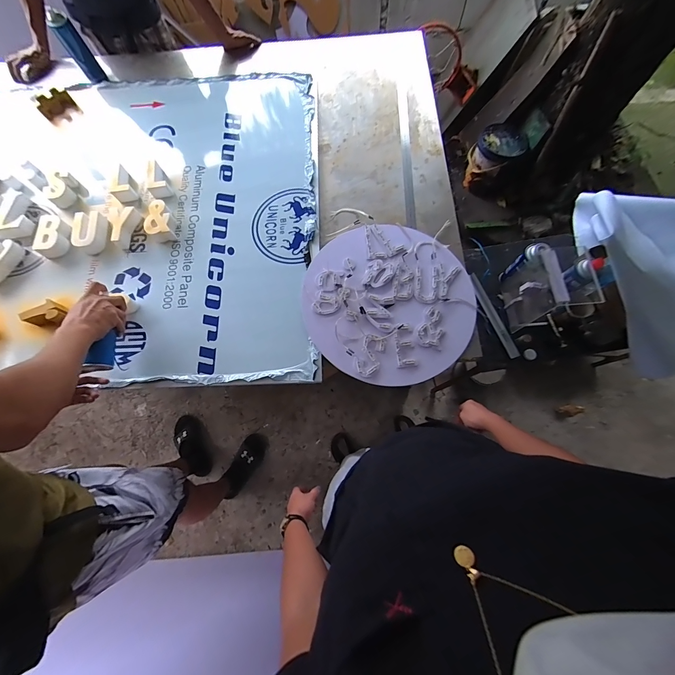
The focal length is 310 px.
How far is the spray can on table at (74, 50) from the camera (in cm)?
104.4
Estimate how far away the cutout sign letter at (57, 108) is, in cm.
103.6
